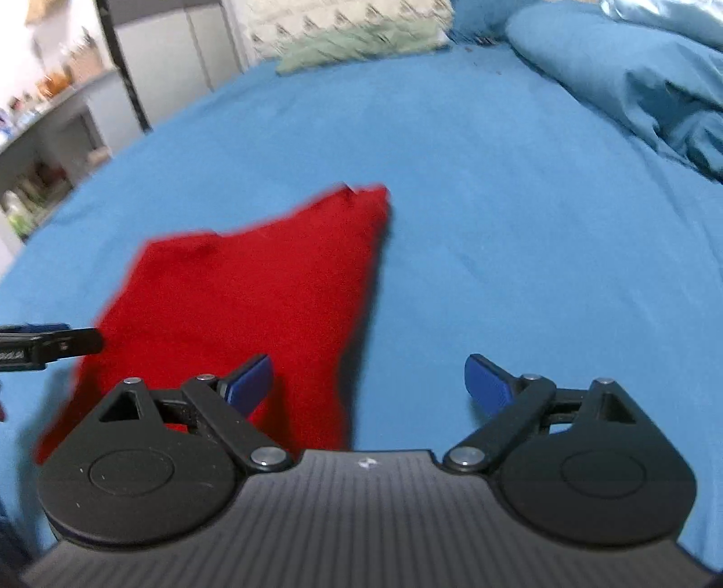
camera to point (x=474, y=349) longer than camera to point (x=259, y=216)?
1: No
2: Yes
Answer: 1: No
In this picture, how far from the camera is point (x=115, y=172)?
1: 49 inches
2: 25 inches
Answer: 2: 25 inches
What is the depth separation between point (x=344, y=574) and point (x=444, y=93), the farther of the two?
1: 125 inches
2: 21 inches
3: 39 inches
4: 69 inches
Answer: 2: 21 inches
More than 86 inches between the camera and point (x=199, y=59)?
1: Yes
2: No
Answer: 2: No
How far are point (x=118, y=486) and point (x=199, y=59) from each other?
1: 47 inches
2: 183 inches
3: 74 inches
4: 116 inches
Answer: 3: 74 inches
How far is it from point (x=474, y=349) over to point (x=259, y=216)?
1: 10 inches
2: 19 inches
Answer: 1: 10 inches
